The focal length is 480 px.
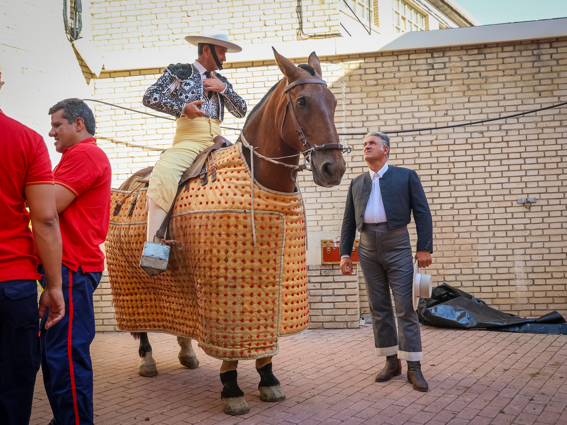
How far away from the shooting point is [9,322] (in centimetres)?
213

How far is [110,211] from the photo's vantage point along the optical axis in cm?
474

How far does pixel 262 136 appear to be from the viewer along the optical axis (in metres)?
3.57

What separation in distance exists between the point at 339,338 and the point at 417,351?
206 cm

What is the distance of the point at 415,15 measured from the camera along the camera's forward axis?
52.0 feet

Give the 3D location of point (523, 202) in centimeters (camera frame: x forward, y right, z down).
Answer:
(685, 343, -14)

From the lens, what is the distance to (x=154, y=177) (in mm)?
3764

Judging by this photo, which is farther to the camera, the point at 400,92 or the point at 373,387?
the point at 400,92

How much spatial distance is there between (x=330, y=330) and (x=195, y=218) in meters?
3.70

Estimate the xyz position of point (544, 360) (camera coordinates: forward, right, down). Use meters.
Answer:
(4.70, 2.57, 1.46)

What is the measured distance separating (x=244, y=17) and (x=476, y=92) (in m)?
3.62

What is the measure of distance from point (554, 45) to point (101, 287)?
732 cm

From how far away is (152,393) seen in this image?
4.19 metres

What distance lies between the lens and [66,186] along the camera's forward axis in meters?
2.80

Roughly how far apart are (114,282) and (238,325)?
5.72 ft

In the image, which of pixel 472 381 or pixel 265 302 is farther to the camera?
pixel 472 381

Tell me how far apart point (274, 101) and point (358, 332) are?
153 inches

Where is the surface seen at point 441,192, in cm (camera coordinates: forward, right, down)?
(703, 232, -29)

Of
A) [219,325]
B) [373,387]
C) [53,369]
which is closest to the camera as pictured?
[53,369]

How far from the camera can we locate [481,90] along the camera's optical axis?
701 centimetres

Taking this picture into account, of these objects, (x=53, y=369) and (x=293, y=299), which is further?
(x=293, y=299)

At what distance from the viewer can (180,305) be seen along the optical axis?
3.99 m

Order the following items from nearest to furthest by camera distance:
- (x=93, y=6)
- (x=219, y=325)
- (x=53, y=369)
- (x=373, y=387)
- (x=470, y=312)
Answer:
(x=53, y=369) < (x=219, y=325) < (x=373, y=387) < (x=470, y=312) < (x=93, y=6)
